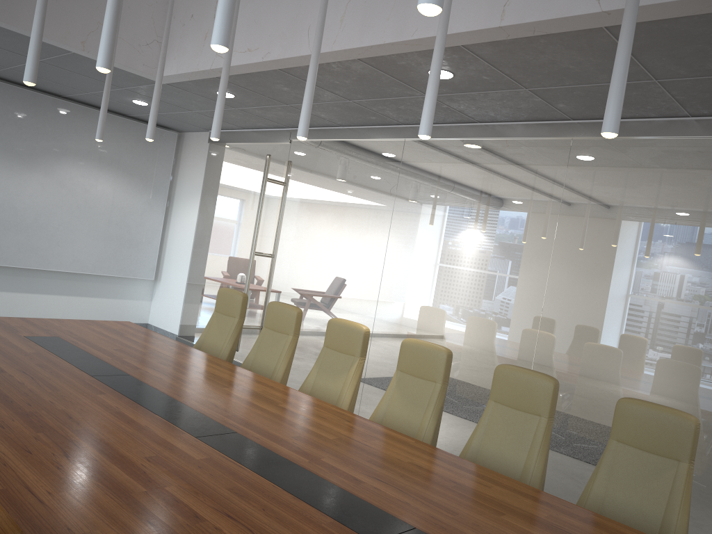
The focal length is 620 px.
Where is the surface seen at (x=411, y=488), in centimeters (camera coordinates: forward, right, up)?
(292, 27, -105)

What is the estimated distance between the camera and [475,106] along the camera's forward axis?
19.0 ft

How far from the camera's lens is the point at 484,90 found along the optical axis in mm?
5243

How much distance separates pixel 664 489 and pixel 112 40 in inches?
143

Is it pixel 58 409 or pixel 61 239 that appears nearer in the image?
pixel 58 409

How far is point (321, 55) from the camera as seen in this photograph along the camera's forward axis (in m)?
4.99

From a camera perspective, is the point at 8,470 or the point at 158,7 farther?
the point at 158,7

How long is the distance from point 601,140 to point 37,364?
16.0 ft

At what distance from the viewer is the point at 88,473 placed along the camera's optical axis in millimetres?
2486

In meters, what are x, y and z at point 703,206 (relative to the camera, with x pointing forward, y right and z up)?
(4.93, 2.78, 0.48)

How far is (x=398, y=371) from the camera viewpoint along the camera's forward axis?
458 centimetres

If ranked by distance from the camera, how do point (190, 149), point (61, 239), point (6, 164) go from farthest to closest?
point (190, 149) → point (61, 239) → point (6, 164)

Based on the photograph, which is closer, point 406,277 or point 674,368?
point 674,368

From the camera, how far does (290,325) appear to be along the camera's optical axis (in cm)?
544

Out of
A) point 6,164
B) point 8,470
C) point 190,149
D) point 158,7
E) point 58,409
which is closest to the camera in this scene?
point 8,470

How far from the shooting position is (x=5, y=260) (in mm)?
8603

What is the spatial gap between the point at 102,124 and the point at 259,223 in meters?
2.81

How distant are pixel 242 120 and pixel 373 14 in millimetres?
4226

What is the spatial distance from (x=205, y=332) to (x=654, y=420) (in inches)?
166

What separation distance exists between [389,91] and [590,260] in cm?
239

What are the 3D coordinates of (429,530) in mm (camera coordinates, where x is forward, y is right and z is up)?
(2483, 295, -1063)

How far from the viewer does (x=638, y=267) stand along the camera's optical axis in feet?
17.1

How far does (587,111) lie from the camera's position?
5.34 metres
